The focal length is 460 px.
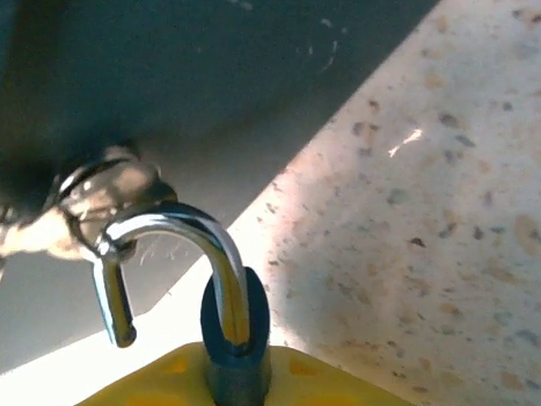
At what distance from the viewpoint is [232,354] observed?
2.66 inches

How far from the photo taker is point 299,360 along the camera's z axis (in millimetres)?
84

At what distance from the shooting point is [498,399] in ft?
0.242

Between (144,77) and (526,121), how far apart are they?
0.167ft

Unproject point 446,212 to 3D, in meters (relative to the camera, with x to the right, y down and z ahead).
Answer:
(0.028, 0.002, 0.074)

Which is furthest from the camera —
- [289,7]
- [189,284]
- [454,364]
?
[189,284]

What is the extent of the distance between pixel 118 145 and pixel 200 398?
41 millimetres

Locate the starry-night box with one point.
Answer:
[154,26]

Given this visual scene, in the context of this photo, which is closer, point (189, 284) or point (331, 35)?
point (331, 35)

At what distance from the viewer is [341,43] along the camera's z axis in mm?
66

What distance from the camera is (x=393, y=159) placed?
0.255ft

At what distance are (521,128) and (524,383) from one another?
0.038 metres

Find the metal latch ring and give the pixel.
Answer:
(96, 193)

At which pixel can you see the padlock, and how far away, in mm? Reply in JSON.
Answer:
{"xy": [235, 327], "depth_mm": 68}

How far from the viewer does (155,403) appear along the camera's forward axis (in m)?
0.070

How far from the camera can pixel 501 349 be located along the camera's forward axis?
7.2 centimetres

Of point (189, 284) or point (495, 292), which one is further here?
point (189, 284)

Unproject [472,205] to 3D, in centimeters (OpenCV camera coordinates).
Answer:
(3.0, 0.0, 7.1)

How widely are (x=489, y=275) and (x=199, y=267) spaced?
0.204ft

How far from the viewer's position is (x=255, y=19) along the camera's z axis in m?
0.053
